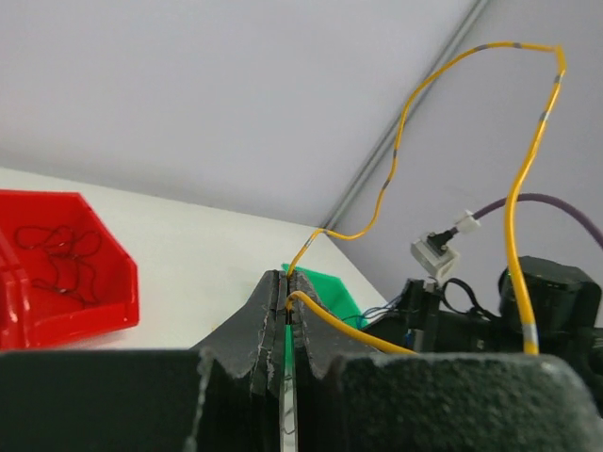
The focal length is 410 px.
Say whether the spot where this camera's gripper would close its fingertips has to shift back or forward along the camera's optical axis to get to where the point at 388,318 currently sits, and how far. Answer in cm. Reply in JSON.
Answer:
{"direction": "forward", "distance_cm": 26.1}

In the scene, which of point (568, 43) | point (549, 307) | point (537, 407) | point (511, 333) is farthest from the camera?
point (568, 43)

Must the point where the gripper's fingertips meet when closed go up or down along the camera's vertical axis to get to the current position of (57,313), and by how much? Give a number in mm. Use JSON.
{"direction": "down", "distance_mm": 74}

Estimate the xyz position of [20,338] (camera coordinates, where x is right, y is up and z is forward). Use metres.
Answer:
(-0.244, -0.098, 0.345)

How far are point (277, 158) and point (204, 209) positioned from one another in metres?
0.20

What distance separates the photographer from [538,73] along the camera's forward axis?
2.639 ft

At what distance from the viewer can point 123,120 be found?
672 mm

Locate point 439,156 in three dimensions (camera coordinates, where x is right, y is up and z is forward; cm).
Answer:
(31.2, 15.6, 93.1)

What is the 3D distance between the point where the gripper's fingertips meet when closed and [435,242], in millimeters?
310

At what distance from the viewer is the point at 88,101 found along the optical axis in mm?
625

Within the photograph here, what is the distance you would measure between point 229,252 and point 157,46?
0.36m

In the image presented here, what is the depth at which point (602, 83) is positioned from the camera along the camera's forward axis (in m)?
0.71

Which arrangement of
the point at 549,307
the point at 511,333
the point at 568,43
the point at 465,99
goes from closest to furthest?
the point at 549,307, the point at 511,333, the point at 568,43, the point at 465,99

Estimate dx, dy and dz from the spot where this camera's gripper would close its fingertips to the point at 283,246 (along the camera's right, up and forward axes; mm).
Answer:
(-35, -24, 726)

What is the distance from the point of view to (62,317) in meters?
0.38

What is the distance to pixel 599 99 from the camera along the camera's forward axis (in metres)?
0.72

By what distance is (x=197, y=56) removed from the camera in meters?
0.68

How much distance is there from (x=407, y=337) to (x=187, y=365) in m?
0.39

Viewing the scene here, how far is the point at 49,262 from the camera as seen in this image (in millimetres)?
478

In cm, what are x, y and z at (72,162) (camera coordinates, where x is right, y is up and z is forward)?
(-37.8, 10.5, 66.2)

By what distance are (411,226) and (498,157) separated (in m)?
0.24

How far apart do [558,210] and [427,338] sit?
0.53m

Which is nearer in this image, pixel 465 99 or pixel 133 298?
pixel 133 298

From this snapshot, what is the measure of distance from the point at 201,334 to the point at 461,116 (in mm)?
723

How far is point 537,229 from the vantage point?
77.9 cm

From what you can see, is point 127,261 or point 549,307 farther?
point 127,261
